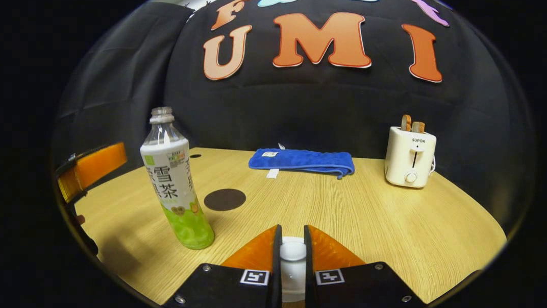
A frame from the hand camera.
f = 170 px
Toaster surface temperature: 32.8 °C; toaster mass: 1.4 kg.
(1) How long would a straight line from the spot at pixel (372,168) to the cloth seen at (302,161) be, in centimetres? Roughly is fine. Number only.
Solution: 24
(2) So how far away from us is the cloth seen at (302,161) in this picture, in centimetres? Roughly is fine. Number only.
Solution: 51
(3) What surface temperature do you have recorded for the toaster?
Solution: 32.8 °C
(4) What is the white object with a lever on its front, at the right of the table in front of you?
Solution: A toaster
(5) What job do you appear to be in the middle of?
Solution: Unclear; perhaps tidying a table
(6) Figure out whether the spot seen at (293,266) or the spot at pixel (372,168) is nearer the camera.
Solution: spot seen at (293,266)
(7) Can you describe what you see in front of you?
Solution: A light wooden table holds several household items in front of a black backdrop decorated with colourful letters, with orange gripper fingers at the bottom edge.
